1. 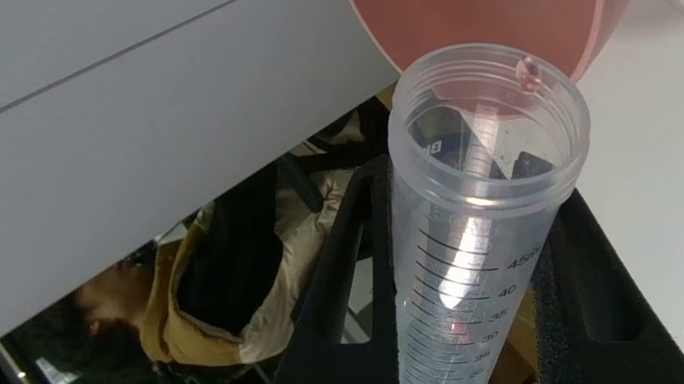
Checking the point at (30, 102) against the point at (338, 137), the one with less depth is the point at (30, 102).
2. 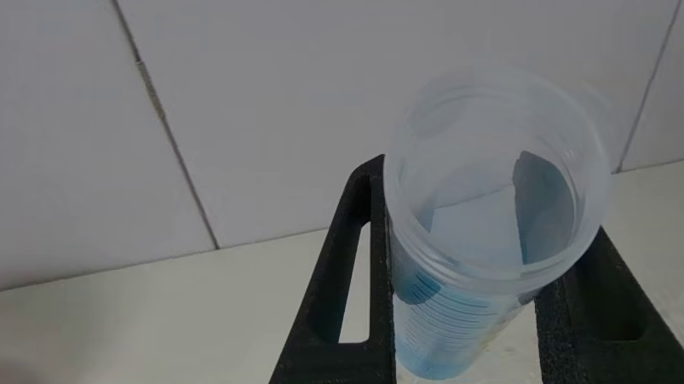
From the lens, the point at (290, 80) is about 40 cm away.
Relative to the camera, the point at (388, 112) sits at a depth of 44 cm.
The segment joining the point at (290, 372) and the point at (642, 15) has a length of 44 cm.
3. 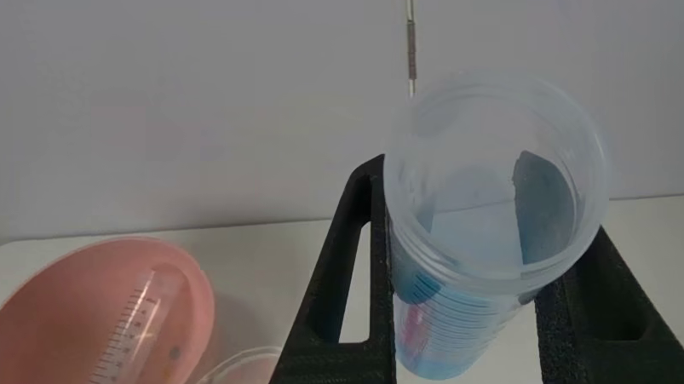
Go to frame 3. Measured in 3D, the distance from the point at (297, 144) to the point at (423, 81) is 11 cm.
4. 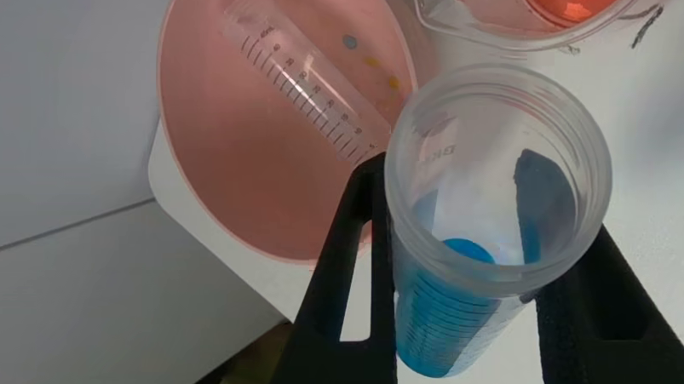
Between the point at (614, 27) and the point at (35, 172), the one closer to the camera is the point at (614, 27).
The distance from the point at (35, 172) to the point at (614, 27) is 34 cm.
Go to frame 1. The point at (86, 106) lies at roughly 41 cm from the camera.
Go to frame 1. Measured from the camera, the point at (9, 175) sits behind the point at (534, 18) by 15 cm.
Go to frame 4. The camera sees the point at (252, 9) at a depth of 27 cm.
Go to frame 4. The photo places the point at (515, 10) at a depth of 24 cm.
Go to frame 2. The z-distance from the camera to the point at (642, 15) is 40 cm.
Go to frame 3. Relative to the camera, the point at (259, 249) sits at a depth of 50 cm.
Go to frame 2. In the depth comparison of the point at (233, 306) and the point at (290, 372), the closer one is the point at (290, 372).
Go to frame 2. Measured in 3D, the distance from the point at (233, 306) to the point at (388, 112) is 21 cm.
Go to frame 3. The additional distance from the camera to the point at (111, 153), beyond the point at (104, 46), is 8 cm.
